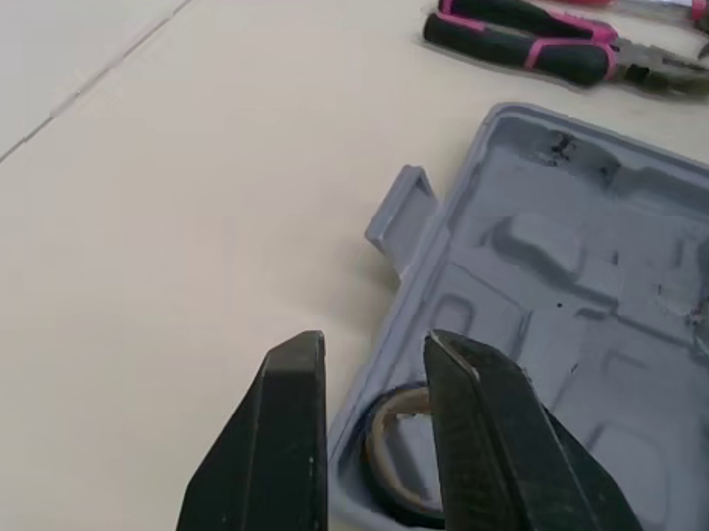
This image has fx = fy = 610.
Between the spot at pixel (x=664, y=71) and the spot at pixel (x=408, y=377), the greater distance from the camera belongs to the spot at pixel (x=664, y=71).
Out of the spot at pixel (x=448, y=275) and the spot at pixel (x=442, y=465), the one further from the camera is the spot at pixel (x=448, y=275).
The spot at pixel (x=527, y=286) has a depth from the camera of 22.7 centimetres.
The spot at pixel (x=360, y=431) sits 18.1 centimetres from the camera.
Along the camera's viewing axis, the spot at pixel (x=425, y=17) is 36.6 centimetres out.
